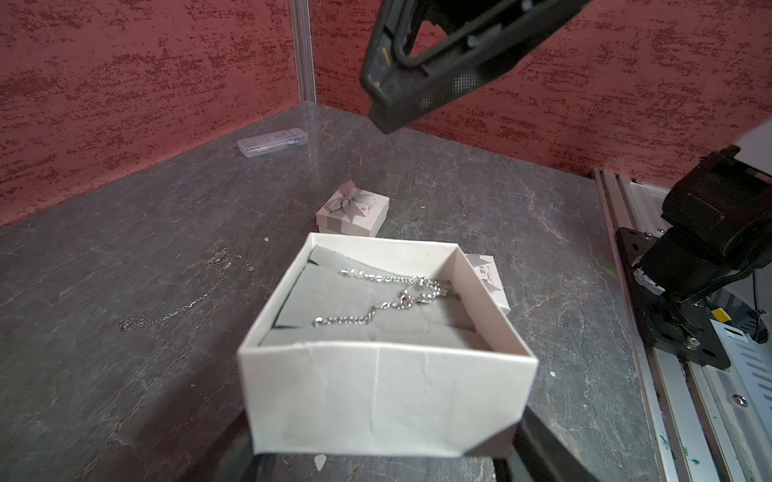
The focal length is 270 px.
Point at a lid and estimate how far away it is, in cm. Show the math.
Position in the image: (352, 213)
Opposite edges: (322, 205), (386, 211)
Span in the image = sqrt((386 - 322)**2 + (211 - 205)**2) = 64 px
True span ~ 8.4 cm
Depth = focal length * true span / span in the image = 270 * 8.4 / 64 = 35.4 cm
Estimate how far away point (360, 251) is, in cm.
12.8
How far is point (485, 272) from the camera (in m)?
0.31
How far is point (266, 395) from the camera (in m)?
0.06
